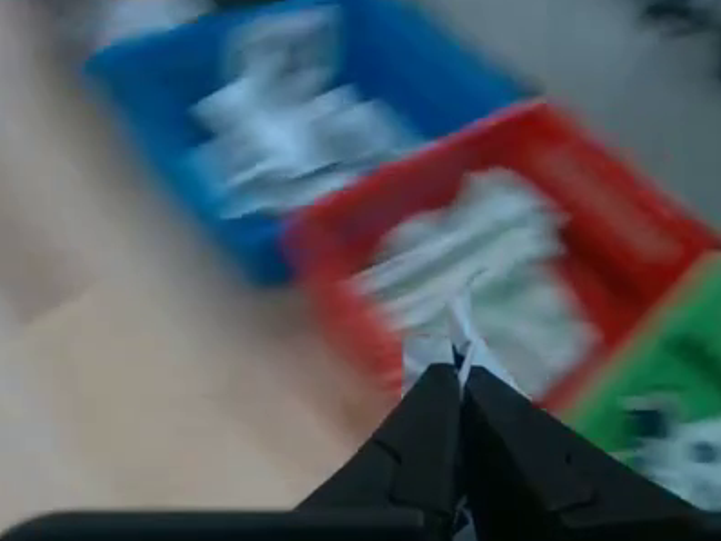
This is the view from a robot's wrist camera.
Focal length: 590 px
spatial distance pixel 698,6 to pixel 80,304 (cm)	307.3
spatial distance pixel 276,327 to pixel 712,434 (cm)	19.3
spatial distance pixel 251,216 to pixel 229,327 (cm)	5.7
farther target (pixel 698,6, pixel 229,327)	pixel 698,6
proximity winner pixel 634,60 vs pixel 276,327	pixel 276,327
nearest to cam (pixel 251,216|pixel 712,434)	pixel 251,216
